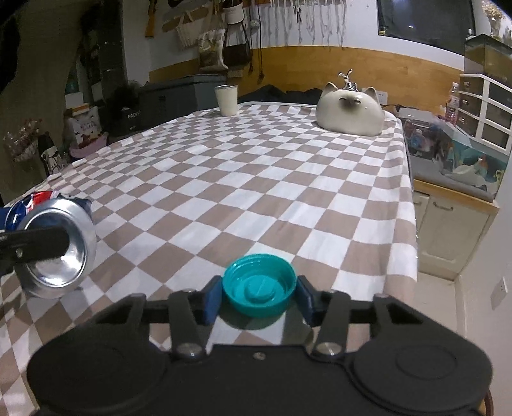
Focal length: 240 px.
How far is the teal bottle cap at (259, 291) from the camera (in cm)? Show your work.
Physical size ~ 4.2 cm
Edge pixels: (259, 253), (259, 318)
Apparent size = 318 - 253 = 65 px
Depth = focal length * physical size / apparent size = 240 * 4.2 / 65 = 15.5 cm
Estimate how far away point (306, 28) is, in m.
1.161
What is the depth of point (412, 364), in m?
0.042
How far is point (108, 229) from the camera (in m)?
0.241
